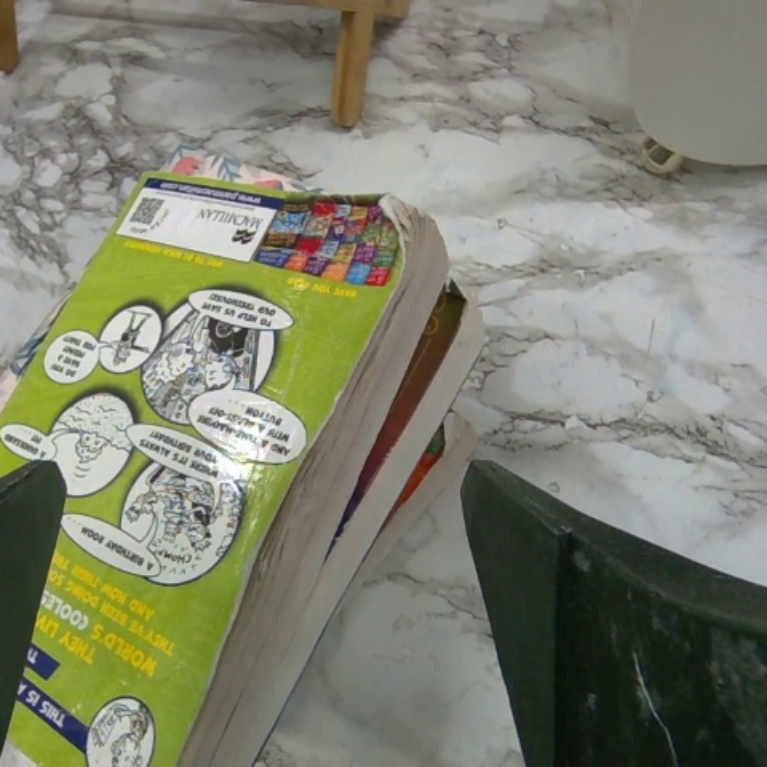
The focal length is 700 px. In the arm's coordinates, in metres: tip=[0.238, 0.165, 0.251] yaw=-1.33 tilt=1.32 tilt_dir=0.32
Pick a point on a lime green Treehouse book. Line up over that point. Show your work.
Lime green Treehouse book: at (178, 390)
Where the gripper would land: (334, 541)
Offset right in the picture ≈ -0.046 m
Offset up in the picture ≈ 0.048 m
Picture right, in the arm's axes = (cos(yaw), sin(yaw)) = (cos(-1.33), sin(-1.33)) = (0.238, -0.971)
Picture up, in the arm's axes = (-sin(yaw), cos(yaw)) = (0.971, 0.238)
Move = offset right · picture right + offset up · picture up = -0.046 · (0.238, -0.971) + 0.048 · (0.971, 0.238) = (0.036, 0.056) m
Target = tip + move = (0.238, 0.165) + (0.036, 0.056) = (0.274, 0.221) m
Distance to move = √(0.036² + 0.056²) = 0.067 m
Lined up before moving (within 0.02 m)? 0.067 ≥ 0.02, so no
